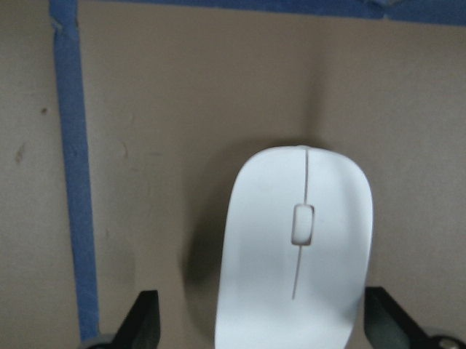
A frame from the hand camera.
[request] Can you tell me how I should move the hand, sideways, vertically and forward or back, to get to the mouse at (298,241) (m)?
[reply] right: 0.012; up: 0.037; back: 0.031
